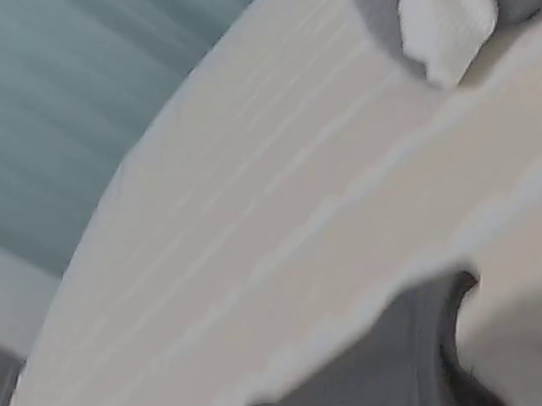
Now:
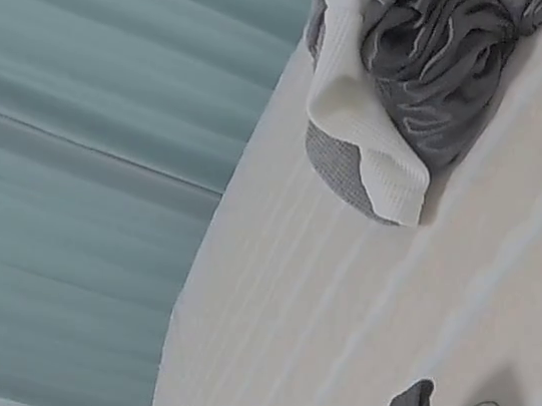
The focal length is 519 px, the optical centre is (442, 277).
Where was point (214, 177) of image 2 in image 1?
[204, 32]
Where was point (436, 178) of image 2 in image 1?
[502, 32]
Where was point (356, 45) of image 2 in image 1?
out of view
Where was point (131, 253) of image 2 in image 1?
[96, 90]
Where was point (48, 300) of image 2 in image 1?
out of view
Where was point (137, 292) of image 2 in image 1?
[91, 133]
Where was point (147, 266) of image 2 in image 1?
[109, 108]
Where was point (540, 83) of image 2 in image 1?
out of view
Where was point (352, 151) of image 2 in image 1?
out of view
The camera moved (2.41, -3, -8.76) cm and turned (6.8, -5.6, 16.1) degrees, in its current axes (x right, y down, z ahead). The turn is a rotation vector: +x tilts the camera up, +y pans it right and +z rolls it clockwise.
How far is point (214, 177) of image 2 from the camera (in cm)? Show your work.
In image 1: (204, 32)
Lens distortion: too large to triangulate
Estimated depth ~ 170.7 cm
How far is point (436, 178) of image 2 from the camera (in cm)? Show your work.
In image 1: (502, 32)
Lens distortion: too large to triangulate
Estimated depth ~ 33.2 cm
